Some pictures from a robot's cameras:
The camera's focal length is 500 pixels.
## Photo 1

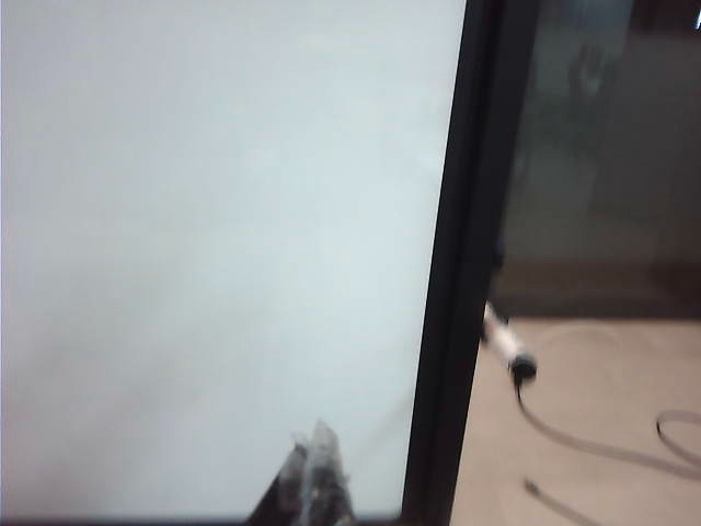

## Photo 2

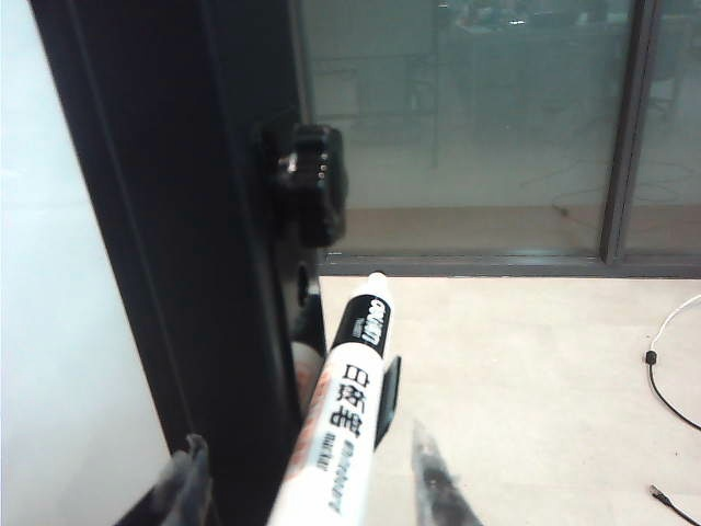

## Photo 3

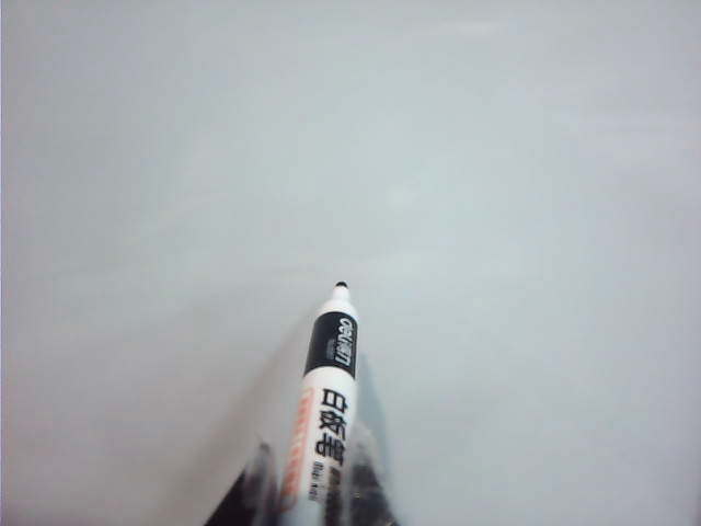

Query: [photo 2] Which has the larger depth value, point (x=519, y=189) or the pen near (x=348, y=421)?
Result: Point (x=519, y=189).
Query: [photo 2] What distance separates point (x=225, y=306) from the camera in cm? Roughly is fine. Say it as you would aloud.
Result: Nine centimetres.
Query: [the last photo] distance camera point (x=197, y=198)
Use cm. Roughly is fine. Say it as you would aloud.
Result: Twenty-five centimetres.
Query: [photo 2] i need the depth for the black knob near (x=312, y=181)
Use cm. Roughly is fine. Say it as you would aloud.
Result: Eight centimetres.
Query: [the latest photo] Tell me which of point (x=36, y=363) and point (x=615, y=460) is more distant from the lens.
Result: Point (x=36, y=363).
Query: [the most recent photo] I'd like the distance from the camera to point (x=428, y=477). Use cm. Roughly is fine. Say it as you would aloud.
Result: Twenty-seven centimetres.
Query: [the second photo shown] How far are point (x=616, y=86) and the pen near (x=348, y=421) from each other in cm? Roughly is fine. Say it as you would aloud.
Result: One hundred seventy-seven centimetres.
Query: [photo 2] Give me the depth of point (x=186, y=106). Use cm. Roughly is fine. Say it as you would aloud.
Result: Seven centimetres.
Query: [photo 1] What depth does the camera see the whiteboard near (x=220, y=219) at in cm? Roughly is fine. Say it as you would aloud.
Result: Thirty centimetres.
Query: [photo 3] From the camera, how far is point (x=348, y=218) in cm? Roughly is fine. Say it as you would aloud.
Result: Twenty-four centimetres.
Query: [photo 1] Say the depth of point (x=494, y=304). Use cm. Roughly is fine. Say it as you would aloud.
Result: Two hundred twenty-two centimetres.
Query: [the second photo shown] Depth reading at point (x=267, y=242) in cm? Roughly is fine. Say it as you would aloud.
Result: Eight centimetres.
